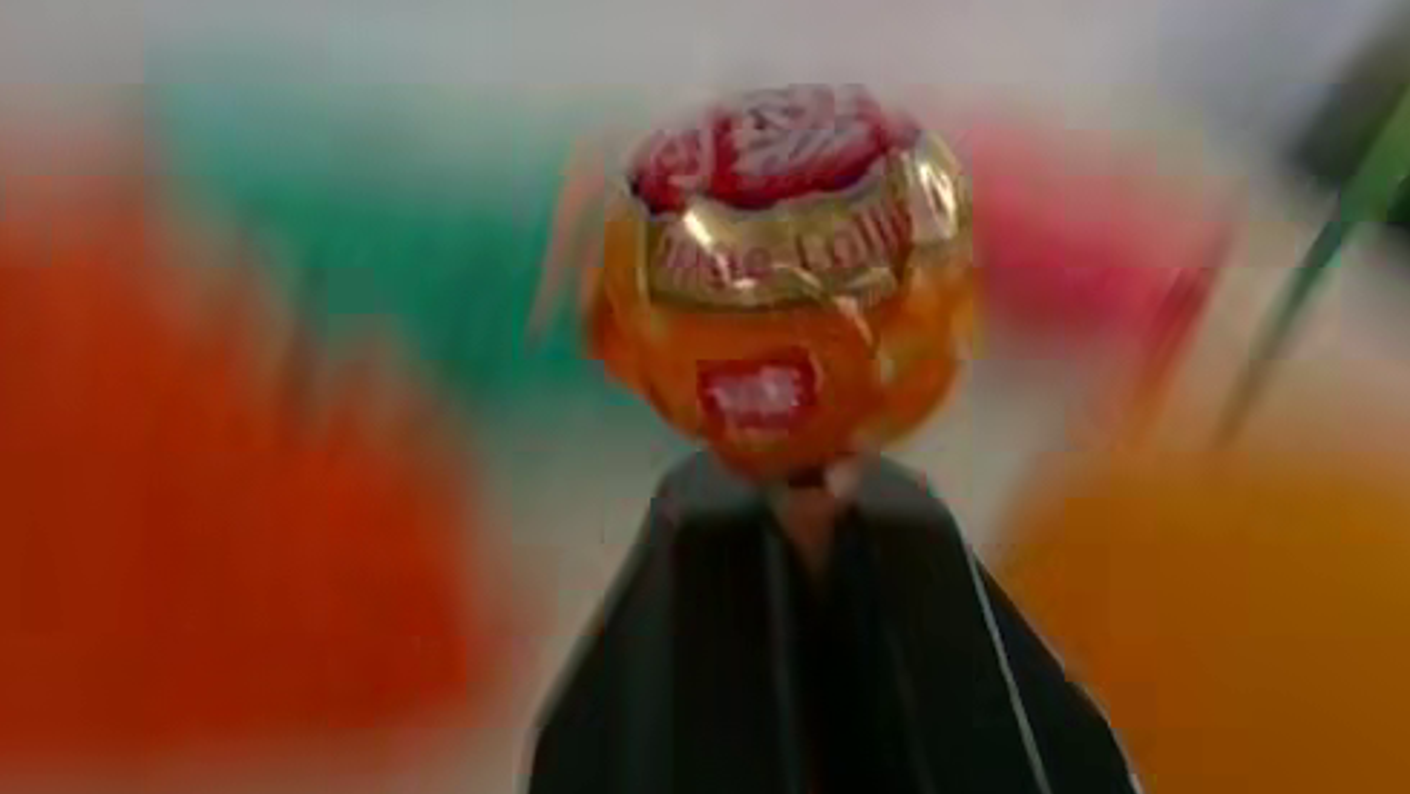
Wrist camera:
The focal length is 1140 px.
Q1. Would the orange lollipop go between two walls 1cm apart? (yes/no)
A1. no

